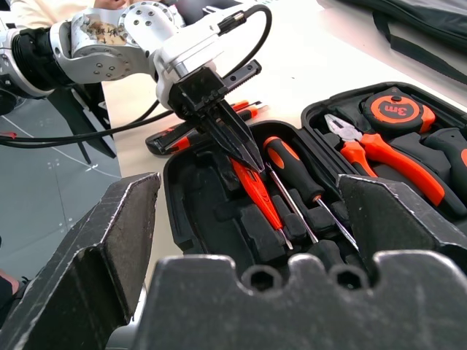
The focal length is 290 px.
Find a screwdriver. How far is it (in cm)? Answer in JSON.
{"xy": [286, 160], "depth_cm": 26.8}
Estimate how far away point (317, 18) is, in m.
0.55
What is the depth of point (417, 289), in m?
0.04
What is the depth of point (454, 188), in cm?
23.3
